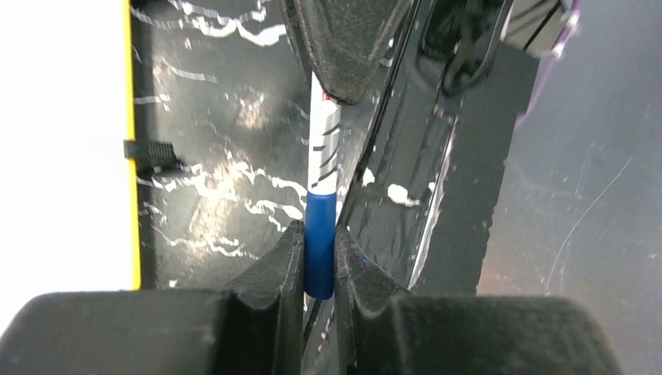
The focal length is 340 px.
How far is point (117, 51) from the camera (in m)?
0.246
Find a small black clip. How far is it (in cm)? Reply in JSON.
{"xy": [152, 154], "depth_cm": 22.3}
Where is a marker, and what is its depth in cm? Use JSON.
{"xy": [325, 108], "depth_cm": 12.0}
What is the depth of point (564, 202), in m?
0.300
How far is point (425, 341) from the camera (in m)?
0.033
